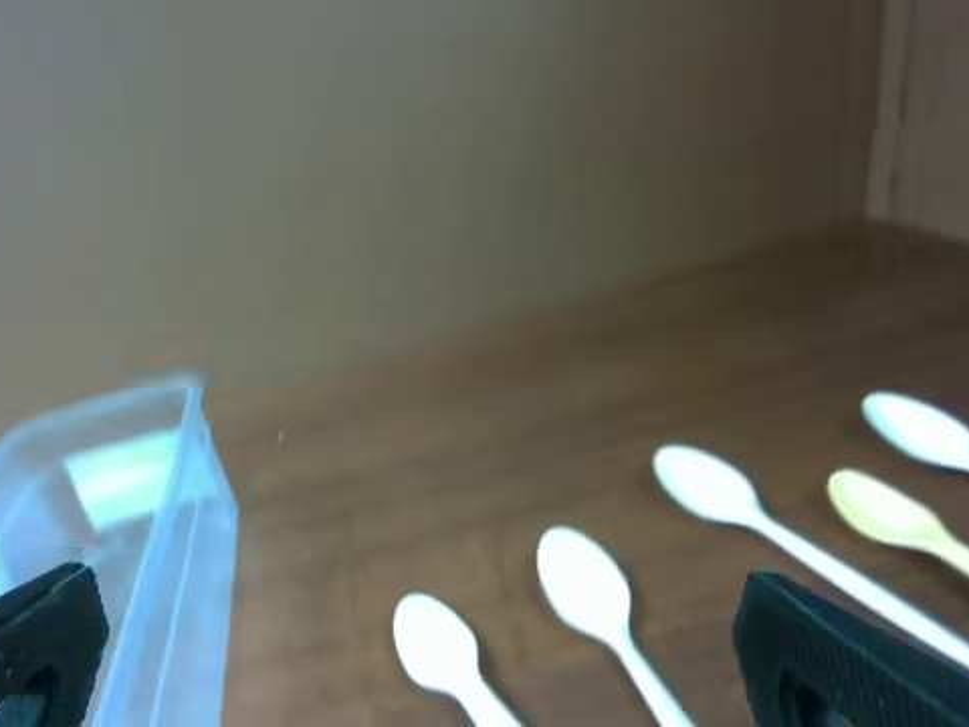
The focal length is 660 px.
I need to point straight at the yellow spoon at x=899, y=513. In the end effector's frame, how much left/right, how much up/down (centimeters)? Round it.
23 centimeters to the right; 12 centimeters down
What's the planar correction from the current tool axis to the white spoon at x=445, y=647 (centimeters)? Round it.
1 centimeter to the right; 18 centimeters down
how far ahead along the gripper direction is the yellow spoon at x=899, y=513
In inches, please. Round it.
7 inches
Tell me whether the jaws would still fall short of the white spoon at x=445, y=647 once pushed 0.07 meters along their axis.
Yes
